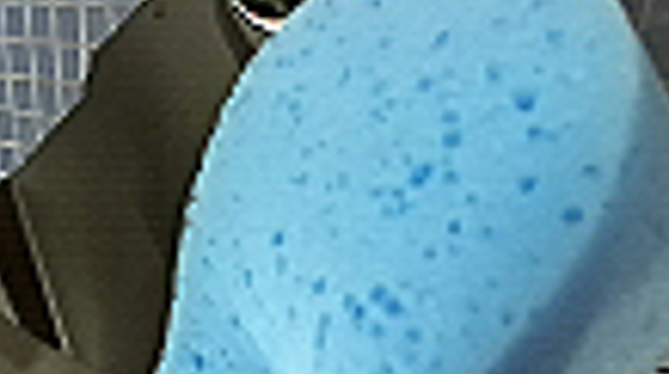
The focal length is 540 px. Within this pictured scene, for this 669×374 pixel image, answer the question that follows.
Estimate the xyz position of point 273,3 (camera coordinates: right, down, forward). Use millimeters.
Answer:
(-32, -93, 276)

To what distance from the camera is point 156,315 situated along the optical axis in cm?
39.1

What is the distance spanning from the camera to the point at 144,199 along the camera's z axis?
34.9 centimetres

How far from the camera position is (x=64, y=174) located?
44.8cm

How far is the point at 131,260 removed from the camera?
0.403 meters

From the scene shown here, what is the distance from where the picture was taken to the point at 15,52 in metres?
0.748

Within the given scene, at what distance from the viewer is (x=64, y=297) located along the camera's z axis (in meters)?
0.452

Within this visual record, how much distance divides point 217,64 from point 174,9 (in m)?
0.044

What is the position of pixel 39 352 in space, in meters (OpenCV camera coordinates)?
(-0.167, 0.094, 0.285)

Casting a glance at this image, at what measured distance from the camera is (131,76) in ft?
1.107

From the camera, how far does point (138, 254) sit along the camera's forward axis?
15.66 inches

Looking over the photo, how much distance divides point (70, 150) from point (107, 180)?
0.057m

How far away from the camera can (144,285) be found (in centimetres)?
39.6

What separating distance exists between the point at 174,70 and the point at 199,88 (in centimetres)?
2.2

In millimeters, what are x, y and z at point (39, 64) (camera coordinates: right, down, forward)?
(-414, -173, 735)
